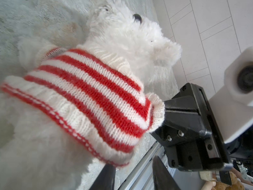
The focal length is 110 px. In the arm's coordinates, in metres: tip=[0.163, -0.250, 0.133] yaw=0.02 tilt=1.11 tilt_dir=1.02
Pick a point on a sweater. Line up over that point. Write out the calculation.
Sweater: pixel (85, 100)
Spot straight below the gripper: (74, 156)
Gap right in the picture ≈ -0.047 m, after correcting for the viewing angle (in raw pixels, the point is right of the landing spot)
Gap up in the picture ≈ 0.041 m
Picture right, in the arm's axes = (cos(yaw), sin(yaw)) = (cos(0.02), sin(0.02)) = (1.000, 0.020)
Picture up, in the arm's axes = (-sin(yaw), cos(yaw)) = (-0.020, 1.000)
Move = gap right × picture right + gap up × picture up = -0.047 × (1.000, 0.020) + 0.041 × (-0.020, 1.000) = (-0.048, 0.040) m
Target = tip + move = (0.163, -0.250) + (-0.048, 0.040) = (0.115, -0.210) m
Length of the move = √((-0.048)² + 0.040²) = 0.062 m
Lined up already (within 0.02 m)? 0.062 ≥ 0.02, so no
